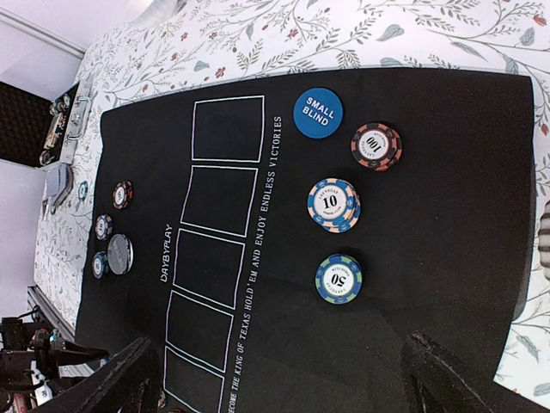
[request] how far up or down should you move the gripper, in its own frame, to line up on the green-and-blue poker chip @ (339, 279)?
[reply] 0.065 metres down
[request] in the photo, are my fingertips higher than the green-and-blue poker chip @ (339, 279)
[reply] no
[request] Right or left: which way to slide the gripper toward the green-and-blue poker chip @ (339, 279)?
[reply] right
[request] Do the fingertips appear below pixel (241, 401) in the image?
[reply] no
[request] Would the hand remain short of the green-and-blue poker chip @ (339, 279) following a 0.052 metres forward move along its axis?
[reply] yes
